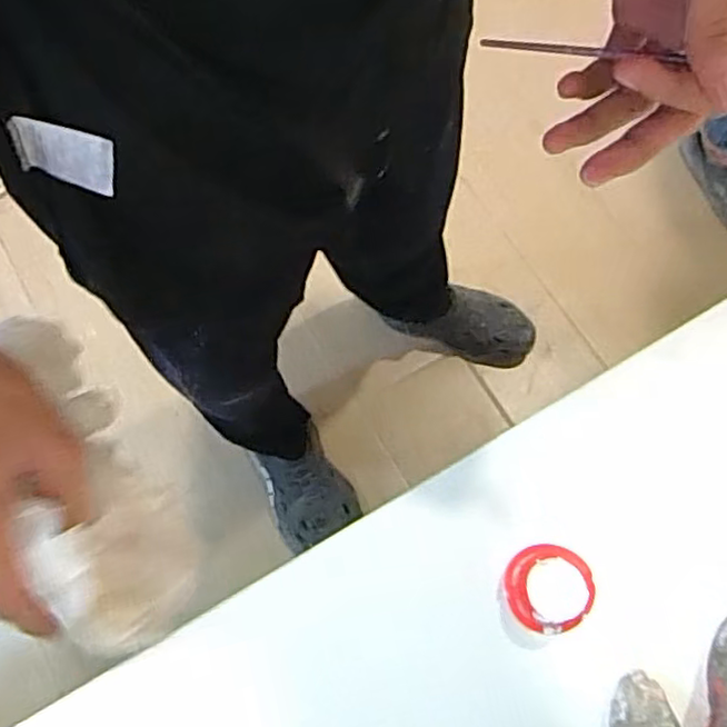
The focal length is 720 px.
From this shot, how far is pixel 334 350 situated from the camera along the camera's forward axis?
1240 mm

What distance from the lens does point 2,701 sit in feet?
3.41

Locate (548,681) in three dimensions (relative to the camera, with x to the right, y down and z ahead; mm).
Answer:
(92, 158, 357)

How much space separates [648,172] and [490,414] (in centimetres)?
54.5

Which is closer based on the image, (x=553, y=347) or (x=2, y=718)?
(x=2, y=718)

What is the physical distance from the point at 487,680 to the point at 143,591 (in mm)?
179

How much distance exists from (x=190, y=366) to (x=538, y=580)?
33.0 centimetres

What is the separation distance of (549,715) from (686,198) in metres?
1.18

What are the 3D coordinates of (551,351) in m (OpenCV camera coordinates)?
(0.326, -0.020, 1.248)

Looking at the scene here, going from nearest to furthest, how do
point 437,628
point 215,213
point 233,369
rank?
point 437,628 → point 215,213 → point 233,369

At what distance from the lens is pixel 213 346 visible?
0.57 meters

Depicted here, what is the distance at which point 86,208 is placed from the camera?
1.293 feet

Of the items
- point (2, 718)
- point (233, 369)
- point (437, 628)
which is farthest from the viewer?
point (2, 718)

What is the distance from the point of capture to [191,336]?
53.5 centimetres

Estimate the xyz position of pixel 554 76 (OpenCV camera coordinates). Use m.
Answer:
(0.350, -0.528, 1.324)

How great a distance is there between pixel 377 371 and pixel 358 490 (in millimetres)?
207

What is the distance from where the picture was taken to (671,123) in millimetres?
297

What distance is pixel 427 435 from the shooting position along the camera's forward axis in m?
1.21

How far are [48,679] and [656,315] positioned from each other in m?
1.12

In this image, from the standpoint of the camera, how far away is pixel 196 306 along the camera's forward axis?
507mm

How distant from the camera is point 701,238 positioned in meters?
1.29

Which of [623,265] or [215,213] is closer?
[215,213]
